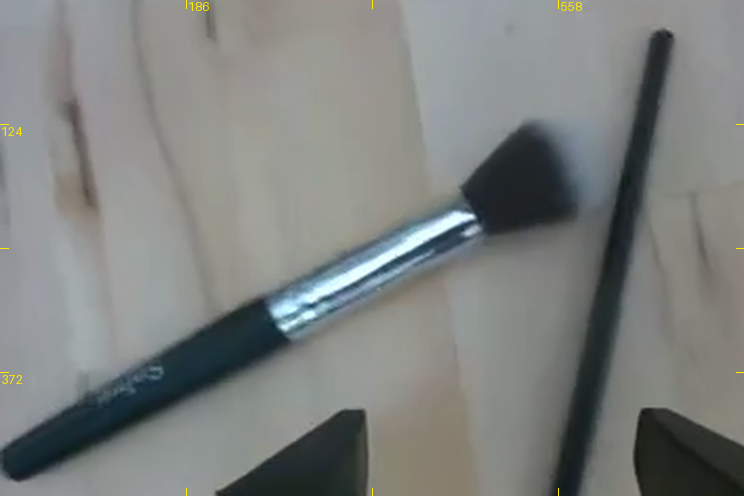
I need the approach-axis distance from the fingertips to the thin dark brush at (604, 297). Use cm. 3.7 cm
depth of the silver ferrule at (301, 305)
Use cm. 14.4 cm
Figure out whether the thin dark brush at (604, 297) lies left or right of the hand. Right
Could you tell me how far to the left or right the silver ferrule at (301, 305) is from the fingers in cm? Left by 4.2 cm
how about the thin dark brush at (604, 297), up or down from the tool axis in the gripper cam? Up
